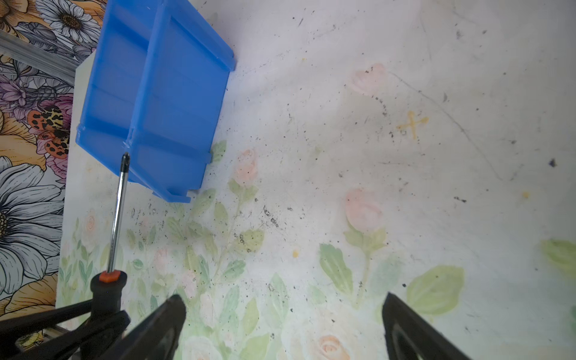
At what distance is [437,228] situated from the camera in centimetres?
17.6

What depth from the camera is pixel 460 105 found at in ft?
0.580

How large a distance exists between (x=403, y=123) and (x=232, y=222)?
23.2 centimetres

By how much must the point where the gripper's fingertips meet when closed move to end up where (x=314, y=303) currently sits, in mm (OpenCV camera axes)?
(36, 66, 125)

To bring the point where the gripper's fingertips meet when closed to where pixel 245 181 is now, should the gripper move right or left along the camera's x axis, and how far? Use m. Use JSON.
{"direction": "left", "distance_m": 0.050}

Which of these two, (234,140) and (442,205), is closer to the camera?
(442,205)

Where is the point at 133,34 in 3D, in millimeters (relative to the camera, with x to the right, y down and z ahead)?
(-225, -222, 306)

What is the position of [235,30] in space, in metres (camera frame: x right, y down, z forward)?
(-0.074, -0.235, 0.316)

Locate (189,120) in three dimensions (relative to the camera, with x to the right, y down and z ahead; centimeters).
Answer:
(-12.4, -8.6, 26.7)

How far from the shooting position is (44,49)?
23.56 inches

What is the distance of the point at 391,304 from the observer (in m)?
0.086

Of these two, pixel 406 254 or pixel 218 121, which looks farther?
pixel 218 121

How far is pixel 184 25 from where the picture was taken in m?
0.232

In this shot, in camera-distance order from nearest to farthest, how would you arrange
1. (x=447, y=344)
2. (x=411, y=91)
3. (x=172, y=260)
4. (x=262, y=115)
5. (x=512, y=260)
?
(x=447, y=344), (x=512, y=260), (x=411, y=91), (x=262, y=115), (x=172, y=260)

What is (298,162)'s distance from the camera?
24.5cm

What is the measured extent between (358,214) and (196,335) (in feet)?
0.931

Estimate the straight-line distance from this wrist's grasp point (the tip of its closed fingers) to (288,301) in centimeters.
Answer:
15.6

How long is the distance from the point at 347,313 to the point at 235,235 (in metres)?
0.162

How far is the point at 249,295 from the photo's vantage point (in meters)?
0.259

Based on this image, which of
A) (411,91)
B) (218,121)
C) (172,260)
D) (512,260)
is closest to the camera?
(512,260)

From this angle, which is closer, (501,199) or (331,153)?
(501,199)

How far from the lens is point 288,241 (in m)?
0.241

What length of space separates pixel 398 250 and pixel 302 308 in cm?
11.8

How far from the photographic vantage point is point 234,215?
28.3 cm

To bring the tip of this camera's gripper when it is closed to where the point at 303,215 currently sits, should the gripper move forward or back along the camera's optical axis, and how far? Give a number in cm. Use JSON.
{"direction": "forward", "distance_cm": 14.1}

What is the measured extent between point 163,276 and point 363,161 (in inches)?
14.00

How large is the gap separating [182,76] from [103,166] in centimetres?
40.0
